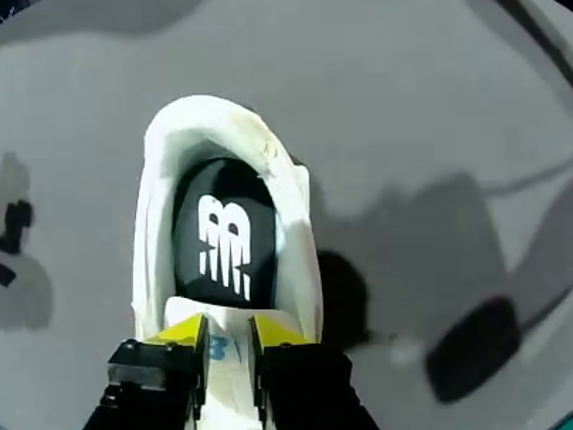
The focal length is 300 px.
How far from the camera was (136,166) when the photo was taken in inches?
8.33

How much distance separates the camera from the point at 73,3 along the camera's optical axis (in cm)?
22.9

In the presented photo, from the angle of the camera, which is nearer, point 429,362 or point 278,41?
point 429,362

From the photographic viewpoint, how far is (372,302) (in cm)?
20.4

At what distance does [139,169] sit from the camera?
0.21 m

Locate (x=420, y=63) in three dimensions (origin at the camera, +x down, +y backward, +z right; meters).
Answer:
(-0.130, -0.222, 0.123)

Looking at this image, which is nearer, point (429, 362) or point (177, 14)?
point (429, 362)

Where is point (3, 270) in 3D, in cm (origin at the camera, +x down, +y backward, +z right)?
(6.1, -20.0, -28.4)

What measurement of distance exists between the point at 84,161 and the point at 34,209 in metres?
0.07

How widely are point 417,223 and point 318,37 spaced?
17.0cm

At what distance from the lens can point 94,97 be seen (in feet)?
0.71

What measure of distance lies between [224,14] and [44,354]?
1.196 ft

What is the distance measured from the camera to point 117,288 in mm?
202

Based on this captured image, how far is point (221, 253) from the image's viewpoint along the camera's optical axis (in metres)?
0.13

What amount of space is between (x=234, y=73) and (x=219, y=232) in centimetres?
15.2

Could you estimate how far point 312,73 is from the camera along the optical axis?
220 millimetres
